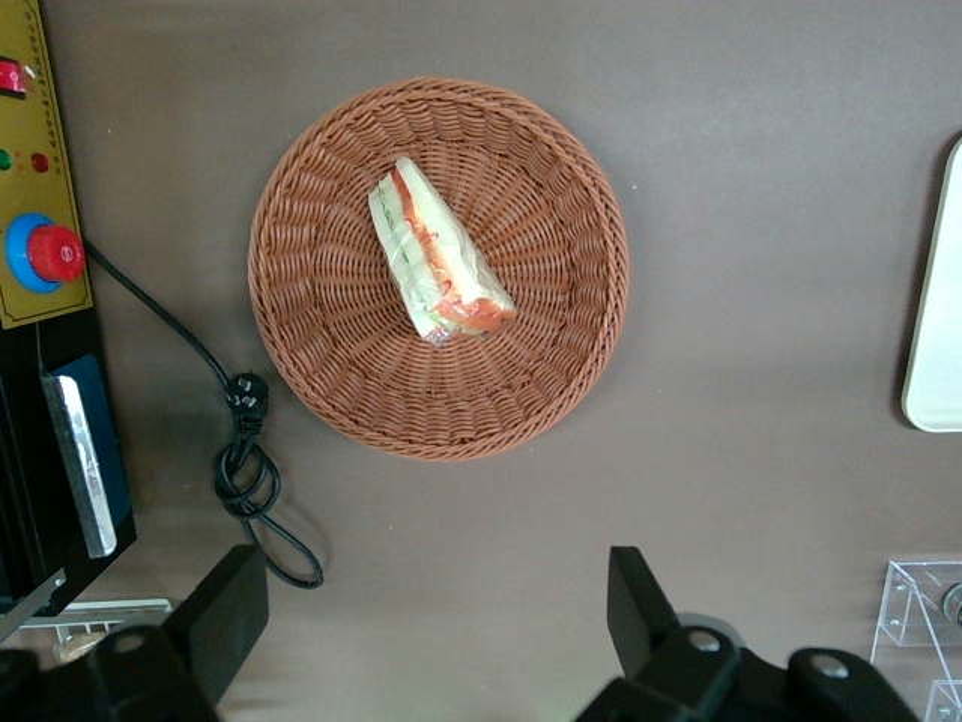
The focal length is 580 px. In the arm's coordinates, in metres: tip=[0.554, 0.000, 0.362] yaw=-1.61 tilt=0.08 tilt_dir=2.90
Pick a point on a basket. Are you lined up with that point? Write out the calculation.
Basket: at (535, 203)
Where the gripper would land: (475, 327)
Offset right in the image ≈ 0.050 m
Offset up in the image ≈ 0.104 m
Image right, in the arm's axes = (cos(yaw), sin(yaw)) = (cos(-1.61), sin(-1.61)) = (-0.039, -0.999)
Image up, in the arm's axes = (-sin(yaw), cos(yaw)) = (0.999, -0.039)
Move = offset right × image right + offset up × image up = 0.050 × (-0.039, -0.999) + 0.104 × (0.999, -0.039) = (0.102, -0.054) m
New position = tip + move = (0.554, 0.000) + (0.102, -0.054) = (0.656, -0.054) m
Length of the move = √(0.102² + (-0.054)²) = 0.115 m
Lined up (within 0.02 m)? 0.115 ≥ 0.02, so no
